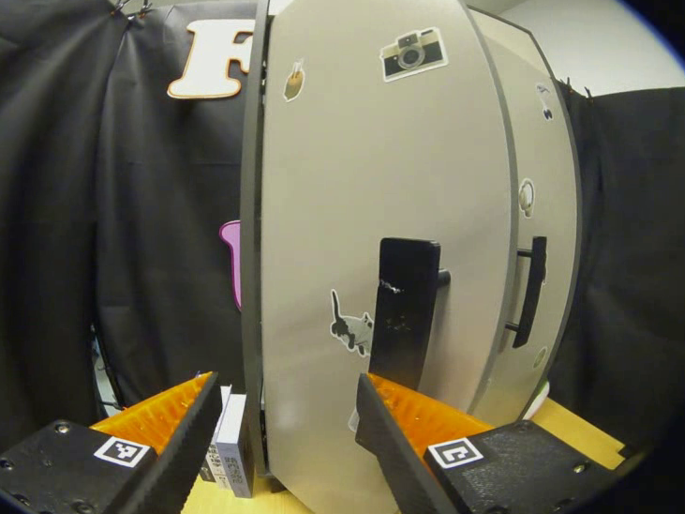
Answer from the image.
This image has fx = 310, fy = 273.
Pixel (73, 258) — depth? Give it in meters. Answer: Depth: 0.43 m.
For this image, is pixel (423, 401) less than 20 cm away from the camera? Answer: yes
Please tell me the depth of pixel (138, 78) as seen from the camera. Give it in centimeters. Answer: It's 48 cm away.
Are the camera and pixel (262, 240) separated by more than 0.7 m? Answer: no
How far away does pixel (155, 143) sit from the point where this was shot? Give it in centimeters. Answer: About 53 cm.
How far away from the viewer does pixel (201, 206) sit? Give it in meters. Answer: That's 0.60 m.
